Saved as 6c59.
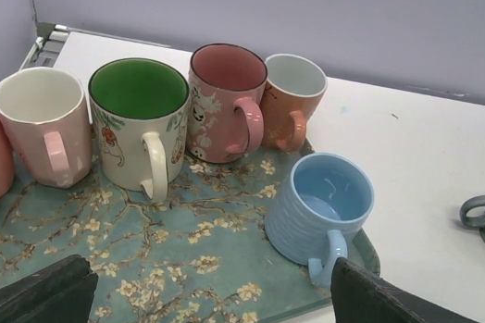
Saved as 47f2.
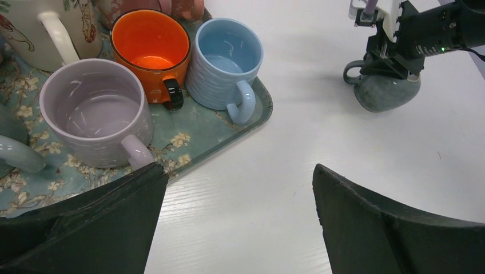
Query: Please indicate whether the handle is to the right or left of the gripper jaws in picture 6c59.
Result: Right.
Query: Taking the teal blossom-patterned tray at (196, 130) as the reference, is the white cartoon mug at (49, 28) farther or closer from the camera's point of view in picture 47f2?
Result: Closer.
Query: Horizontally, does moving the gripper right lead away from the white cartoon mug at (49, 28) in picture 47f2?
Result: Yes.
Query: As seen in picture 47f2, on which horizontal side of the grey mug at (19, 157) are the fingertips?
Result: Right.
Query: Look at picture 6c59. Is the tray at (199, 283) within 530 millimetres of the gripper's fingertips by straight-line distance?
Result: Yes.
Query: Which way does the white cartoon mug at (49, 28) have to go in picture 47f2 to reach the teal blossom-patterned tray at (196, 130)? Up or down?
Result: Down.
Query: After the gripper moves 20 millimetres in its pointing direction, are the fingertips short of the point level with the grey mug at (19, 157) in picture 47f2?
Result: Yes.
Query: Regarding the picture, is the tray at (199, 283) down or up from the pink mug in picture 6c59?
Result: Down.
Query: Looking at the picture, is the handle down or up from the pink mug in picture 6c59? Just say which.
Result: Down.
